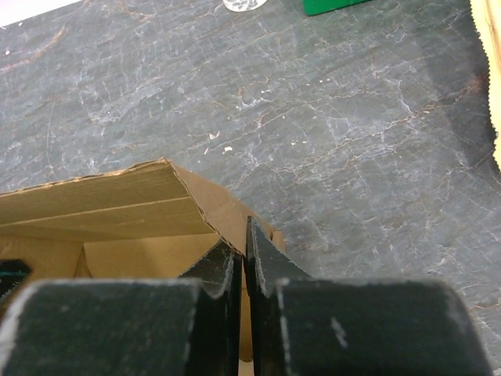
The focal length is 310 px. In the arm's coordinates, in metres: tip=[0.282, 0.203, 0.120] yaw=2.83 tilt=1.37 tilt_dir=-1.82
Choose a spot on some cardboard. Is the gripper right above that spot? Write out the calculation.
Cardboard: pixel (143, 221)
Going straight down, the gripper lands at: (244, 225)
Offset right in the image ~ -0.070 m
Offset up in the image ~ 0.017 m
Image right, in the arm's axes = (cos(yaw), sin(yaw)) = (cos(2.83), sin(2.83)) = (-0.952, 0.307)
Image up, in the arm's axes = (-sin(yaw), cos(yaw)) = (-0.307, -0.952)
Move = offset right * image right + offset up * image up = -0.070 * (-0.952, 0.307) + 0.017 * (-0.307, -0.952) = (0.061, -0.038) m
New position = tip + move = (0.282, 0.203) + (0.061, -0.038) = (0.343, 0.165) m
Distance to move = sqrt(0.061**2 + (-0.038)**2) = 0.072 m
Lined up (within 0.02 m)? 0.072 >= 0.02, so no
